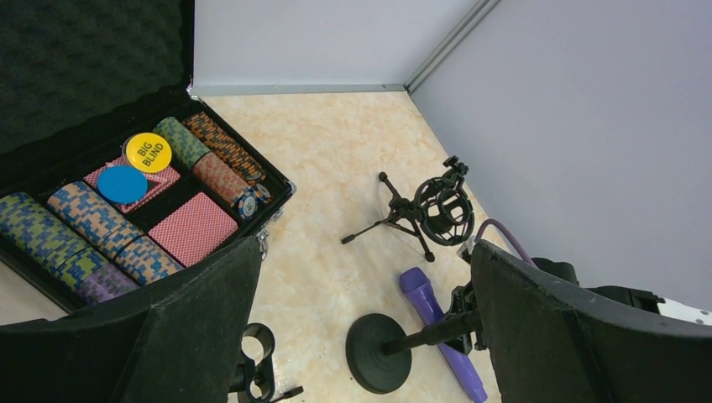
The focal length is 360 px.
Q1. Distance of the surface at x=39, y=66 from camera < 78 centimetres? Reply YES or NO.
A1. YES.

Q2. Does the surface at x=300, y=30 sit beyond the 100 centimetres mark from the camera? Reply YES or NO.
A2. NO.

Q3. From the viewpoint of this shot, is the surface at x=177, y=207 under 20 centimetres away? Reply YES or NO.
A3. NO.

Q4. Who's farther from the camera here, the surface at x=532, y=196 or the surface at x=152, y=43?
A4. The more distant is the surface at x=532, y=196.

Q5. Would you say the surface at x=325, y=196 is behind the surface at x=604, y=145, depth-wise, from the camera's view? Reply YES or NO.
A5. NO.

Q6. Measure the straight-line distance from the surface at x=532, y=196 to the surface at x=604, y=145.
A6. Estimated: 19.0 centimetres.

